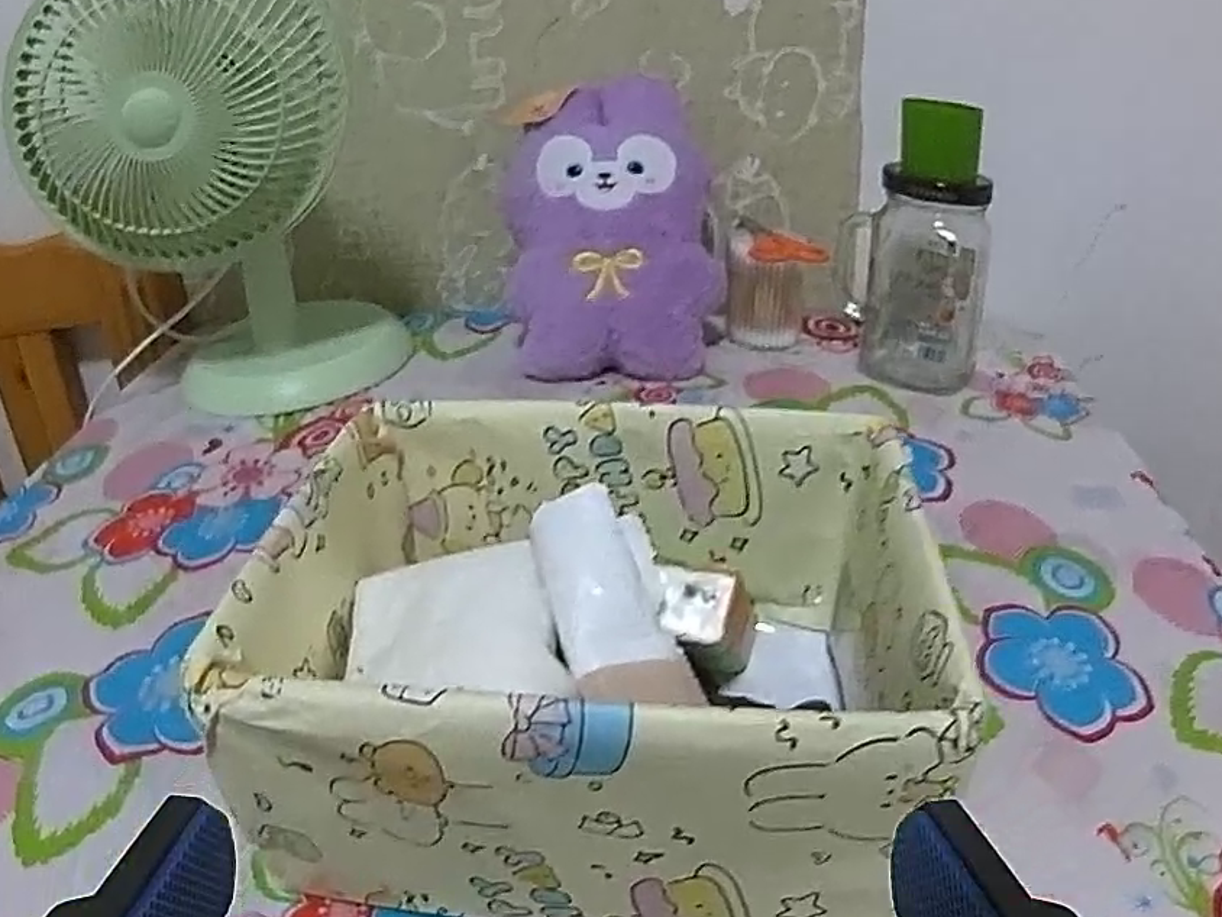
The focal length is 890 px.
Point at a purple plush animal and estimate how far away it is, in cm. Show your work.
Position in the image: (620, 281)
Endpoints: (513, 235), (701, 224)
Span in pixels = √((701 - 513)² + (235 - 224)²) = 188 px
True span ≈ 12.2 cm
Distance = focal length × true span / span in pixels = 890 × 12.2 / 188 = 57.8 cm
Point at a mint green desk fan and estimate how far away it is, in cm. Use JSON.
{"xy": [177, 91], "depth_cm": 39.5}
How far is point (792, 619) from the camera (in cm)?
34.1
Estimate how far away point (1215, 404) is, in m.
0.64
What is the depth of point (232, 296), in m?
0.70
